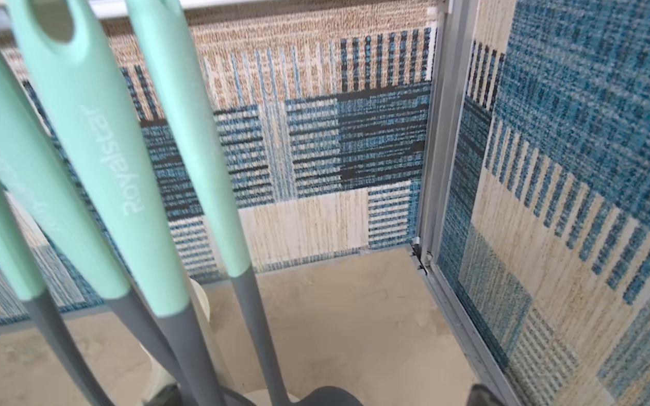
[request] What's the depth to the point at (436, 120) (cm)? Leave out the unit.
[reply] 47
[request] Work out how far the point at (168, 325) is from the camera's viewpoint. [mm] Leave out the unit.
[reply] 144
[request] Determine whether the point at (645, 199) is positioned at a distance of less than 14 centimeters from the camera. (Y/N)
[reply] N
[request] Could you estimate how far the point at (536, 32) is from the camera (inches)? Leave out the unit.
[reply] 12
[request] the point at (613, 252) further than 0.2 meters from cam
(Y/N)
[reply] Y
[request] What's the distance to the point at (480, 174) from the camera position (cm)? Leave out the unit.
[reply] 44
